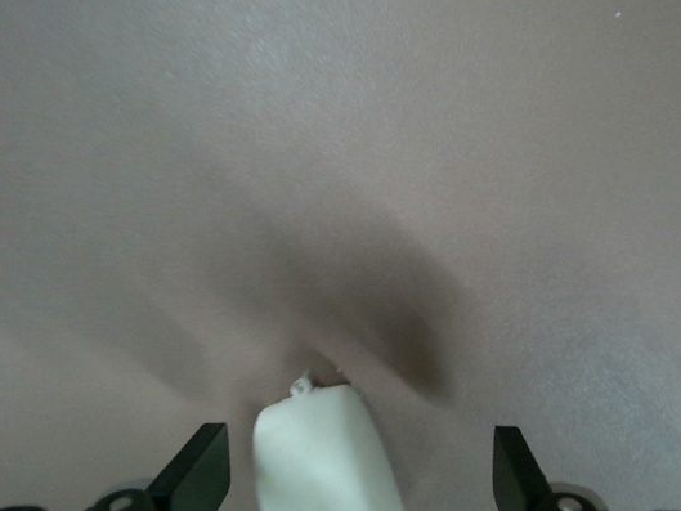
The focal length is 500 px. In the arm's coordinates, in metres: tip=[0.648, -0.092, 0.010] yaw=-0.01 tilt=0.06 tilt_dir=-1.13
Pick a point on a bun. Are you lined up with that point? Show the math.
Bun: at (330, 483)
Where the gripper would land: (360, 459)
Offset right in the image ~ -0.008 m
Offset up in the image ~ 0.003 m
Image right, in the arm's axes = (cos(yaw), sin(yaw)) = (cos(-0.01), sin(-0.01)) = (1.000, -0.010)
Image up, in the arm's axes = (-sin(yaw), cos(yaw)) = (0.010, 1.000)
Move = offset right * image right + offset up * image up = -0.008 * (1.000, -0.010) + 0.003 * (0.010, 1.000) = (-0.008, 0.003) m
New position = tip + move = (0.648, -0.092) + (-0.008, 0.003) = (0.640, -0.089) m
Length of the move = sqrt((-0.008)**2 + 0.003**2) = 0.009 m
Lined up (within 0.02 m)? 0.009 < 0.02, so yes
